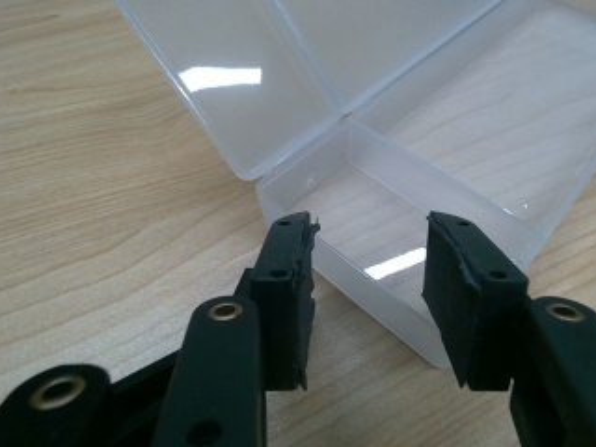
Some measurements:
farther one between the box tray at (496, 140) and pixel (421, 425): the box tray at (496, 140)
